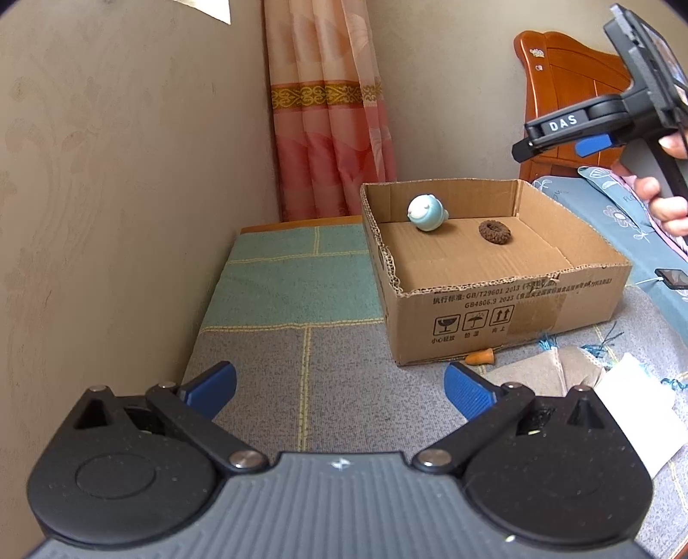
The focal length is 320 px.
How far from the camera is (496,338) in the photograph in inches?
9.64

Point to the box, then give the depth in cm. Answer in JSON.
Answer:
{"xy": [508, 310], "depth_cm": 22.6}

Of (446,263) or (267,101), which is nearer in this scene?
(446,263)

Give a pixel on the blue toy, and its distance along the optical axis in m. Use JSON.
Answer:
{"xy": [427, 212], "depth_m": 0.383}

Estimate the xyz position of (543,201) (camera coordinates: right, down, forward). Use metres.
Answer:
(0.277, -0.119, 0.361)

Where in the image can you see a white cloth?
(641, 404)

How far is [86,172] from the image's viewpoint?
15.5 centimetres

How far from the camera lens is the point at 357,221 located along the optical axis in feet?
1.550

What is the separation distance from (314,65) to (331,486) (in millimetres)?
843

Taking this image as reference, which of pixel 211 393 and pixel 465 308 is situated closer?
pixel 211 393

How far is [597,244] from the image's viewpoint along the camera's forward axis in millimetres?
264

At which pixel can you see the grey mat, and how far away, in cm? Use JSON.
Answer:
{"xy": [344, 379], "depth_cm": 25.0}

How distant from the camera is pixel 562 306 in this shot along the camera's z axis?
9.10 inches

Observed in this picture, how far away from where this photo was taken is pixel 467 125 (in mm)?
1088

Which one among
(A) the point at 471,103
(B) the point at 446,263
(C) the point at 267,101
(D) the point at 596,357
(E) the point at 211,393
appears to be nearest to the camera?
(E) the point at 211,393

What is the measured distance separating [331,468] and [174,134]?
13.45 inches

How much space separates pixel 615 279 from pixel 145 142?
1.476 ft

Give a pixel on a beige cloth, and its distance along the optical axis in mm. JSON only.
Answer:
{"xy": [555, 374], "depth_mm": 187}

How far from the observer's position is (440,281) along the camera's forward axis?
1.026 ft

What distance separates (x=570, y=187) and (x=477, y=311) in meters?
1.086

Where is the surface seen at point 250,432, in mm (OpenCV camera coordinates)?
(-67, 107, 216)

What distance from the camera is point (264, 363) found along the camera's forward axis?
0.879 feet
